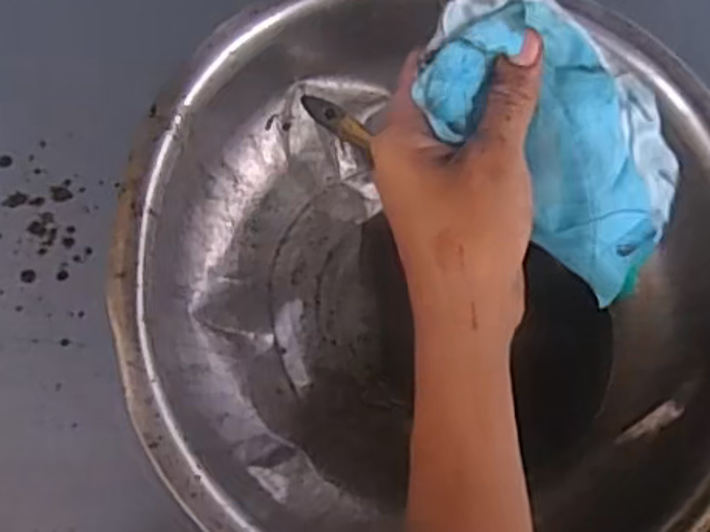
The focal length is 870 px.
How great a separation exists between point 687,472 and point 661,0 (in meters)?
0.531

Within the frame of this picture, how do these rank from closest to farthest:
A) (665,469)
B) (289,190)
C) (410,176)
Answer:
1. (410,176)
2. (665,469)
3. (289,190)

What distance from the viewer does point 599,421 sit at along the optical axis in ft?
2.526

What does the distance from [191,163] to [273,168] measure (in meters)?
0.096

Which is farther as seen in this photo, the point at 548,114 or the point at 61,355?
the point at 61,355

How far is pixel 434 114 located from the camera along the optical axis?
36.4 centimetres

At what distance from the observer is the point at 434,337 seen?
35.1 cm

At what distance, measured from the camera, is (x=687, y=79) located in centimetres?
70.5

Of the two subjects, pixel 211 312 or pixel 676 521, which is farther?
pixel 211 312

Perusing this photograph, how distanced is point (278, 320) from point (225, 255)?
0.074 m

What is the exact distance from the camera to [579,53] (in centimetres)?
39.9

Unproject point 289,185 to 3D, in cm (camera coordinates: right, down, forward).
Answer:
(-6.0, -7.4, 79.2)

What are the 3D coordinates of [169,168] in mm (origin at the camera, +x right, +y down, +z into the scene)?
(-140, -74, 653)

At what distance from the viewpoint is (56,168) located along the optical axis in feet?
2.691

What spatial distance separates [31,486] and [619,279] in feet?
1.782

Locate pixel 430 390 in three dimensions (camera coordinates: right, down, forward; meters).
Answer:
(0.030, 0.049, 0.352)

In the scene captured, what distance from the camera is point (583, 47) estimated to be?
15.71 inches

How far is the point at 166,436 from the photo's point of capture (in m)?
0.588

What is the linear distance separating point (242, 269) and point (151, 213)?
0.495 feet

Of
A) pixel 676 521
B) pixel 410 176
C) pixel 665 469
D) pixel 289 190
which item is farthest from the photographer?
pixel 289 190

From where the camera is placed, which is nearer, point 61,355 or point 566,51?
point 566,51

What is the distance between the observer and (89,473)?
74.0 centimetres
